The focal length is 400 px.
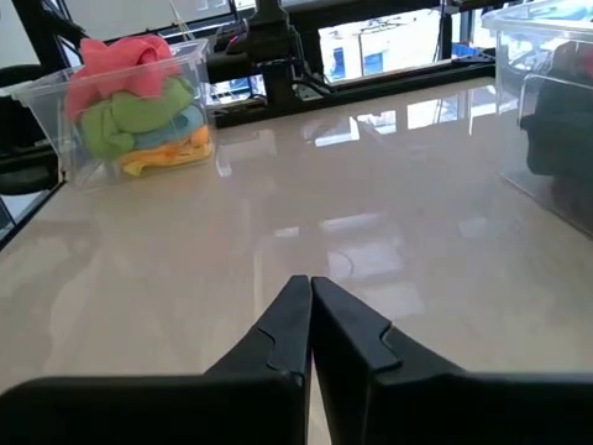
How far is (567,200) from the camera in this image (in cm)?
33.6

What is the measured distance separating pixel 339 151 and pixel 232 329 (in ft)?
1.062

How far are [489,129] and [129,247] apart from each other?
18.32 inches

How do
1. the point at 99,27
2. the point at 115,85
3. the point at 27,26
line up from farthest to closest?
the point at 99,27, the point at 27,26, the point at 115,85

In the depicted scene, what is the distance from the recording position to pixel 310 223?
0.402 m

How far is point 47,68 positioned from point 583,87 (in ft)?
2.417

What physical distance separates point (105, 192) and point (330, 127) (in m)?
0.349

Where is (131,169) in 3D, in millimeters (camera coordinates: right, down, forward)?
(-248, -79, 587)

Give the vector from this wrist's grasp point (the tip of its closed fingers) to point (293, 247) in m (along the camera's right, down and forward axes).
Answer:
(-0.008, 0.004, 0.261)

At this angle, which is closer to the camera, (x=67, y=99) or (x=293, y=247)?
(x=293, y=247)

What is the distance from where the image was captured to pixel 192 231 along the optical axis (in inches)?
16.65

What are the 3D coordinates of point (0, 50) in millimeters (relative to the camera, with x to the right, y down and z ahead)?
(-2093, -1217, 2698)

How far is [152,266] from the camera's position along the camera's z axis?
38.0 cm

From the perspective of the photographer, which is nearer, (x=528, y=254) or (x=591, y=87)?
(x=591, y=87)

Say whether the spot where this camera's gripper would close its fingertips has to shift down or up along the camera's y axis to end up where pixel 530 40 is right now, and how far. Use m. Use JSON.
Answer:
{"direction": "up", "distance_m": 0.158}

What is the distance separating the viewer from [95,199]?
0.544 m

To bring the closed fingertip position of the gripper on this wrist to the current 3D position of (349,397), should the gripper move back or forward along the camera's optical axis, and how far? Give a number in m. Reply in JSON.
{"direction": "back", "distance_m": 0.040}

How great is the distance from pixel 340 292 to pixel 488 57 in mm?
809

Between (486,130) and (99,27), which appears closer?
(486,130)

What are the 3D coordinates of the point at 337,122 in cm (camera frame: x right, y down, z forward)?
(6.5, -15.8, 64.4)

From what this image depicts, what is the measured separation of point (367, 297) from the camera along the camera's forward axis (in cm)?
30.3

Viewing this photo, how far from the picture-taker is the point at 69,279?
0.382m

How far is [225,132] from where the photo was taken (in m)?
0.702

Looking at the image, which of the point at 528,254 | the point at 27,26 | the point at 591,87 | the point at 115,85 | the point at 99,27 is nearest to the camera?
the point at 591,87

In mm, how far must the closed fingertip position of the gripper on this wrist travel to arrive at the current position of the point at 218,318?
216

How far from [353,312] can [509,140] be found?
37.9 cm

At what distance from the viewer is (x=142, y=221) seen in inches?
18.18
